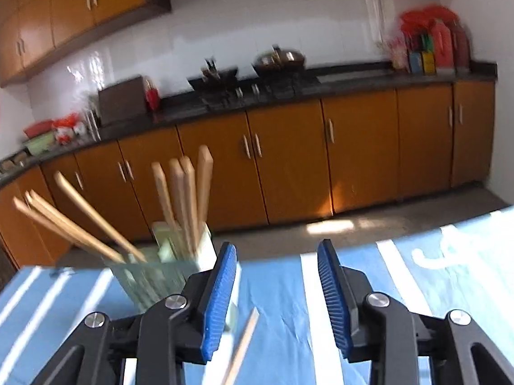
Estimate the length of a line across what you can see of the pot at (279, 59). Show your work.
True size ≈ 29.1 cm
Edges: (253, 63), (304, 54)
Size in pixels = √((304 − 253)² + (63 − 54)²) = 52 px
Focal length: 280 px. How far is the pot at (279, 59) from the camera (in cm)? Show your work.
Depth = focal length × true size ÷ size in pixels = 280 × 29.1 ÷ 52 = 156.7 cm
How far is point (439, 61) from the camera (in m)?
1.45
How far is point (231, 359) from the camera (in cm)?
28.9
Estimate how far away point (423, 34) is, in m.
1.53
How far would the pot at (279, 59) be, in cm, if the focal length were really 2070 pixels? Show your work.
Depth = focal length × true size ÷ size in pixels = 2070 × 29.1 ÷ 52 = 1158.4 cm
